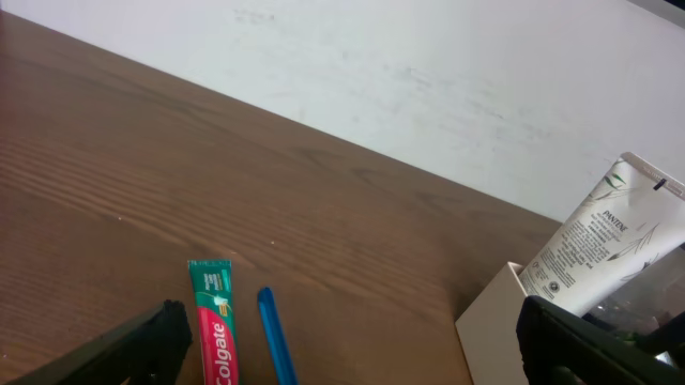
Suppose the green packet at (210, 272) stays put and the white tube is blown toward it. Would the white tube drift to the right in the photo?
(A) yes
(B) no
B
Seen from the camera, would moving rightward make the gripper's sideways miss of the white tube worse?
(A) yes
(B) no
B
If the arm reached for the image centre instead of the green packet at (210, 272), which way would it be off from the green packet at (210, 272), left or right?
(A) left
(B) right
B
